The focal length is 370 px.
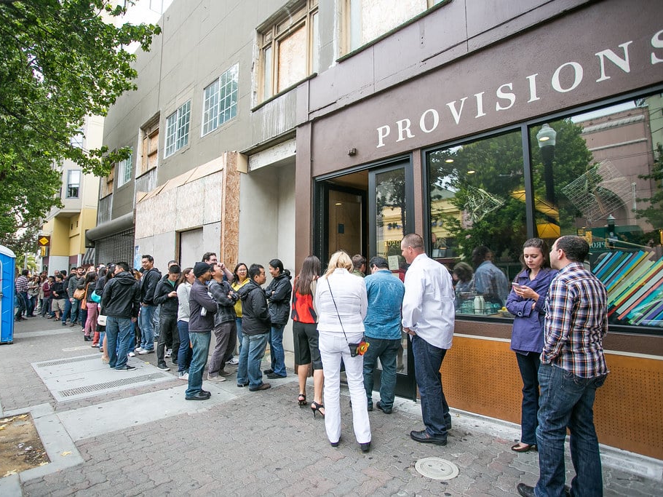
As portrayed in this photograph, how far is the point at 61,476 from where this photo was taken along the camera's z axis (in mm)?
3159

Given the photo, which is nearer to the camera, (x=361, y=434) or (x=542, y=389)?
(x=542, y=389)

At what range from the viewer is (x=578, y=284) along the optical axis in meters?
2.65

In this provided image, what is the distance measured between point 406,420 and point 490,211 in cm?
280

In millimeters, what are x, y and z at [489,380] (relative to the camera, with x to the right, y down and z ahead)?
(1824, 1527, 4403)

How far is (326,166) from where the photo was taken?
6.68 meters

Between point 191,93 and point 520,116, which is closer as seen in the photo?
point 520,116

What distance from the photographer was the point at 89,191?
23042 millimetres

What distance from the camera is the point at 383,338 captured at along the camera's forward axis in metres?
4.66

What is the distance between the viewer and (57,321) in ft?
47.5

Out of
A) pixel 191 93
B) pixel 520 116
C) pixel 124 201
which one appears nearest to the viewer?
pixel 520 116

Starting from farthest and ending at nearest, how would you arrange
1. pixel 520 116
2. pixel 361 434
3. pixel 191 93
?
pixel 191 93 → pixel 520 116 → pixel 361 434

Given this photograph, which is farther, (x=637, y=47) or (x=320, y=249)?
(x=320, y=249)

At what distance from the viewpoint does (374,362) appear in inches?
193

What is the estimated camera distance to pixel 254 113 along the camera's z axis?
859 centimetres

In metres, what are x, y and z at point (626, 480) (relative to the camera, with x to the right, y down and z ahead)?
(2.46, 1.94, 3.23)

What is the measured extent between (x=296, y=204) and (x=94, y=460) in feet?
16.2

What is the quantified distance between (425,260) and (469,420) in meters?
2.03

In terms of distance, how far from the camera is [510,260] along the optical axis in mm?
4561

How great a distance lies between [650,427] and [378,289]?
9.11 feet

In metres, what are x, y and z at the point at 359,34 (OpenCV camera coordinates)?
(0.49, -3.77, 6.60)

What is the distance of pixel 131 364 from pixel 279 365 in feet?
10.0

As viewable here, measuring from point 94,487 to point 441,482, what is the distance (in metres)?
2.87
